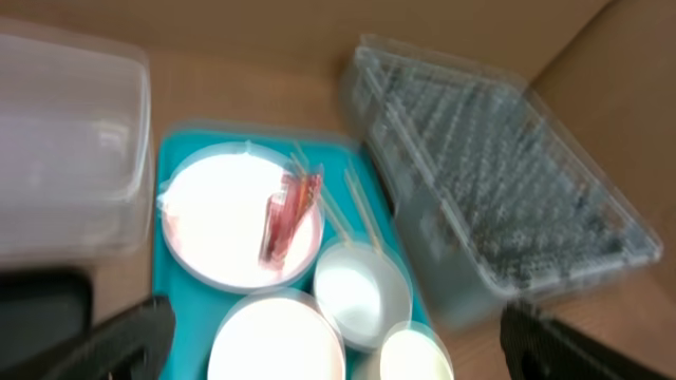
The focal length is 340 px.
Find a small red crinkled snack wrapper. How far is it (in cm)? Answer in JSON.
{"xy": [289, 204], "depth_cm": 43.9}
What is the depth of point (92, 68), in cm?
35.7
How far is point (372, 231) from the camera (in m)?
0.49
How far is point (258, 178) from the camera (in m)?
0.46
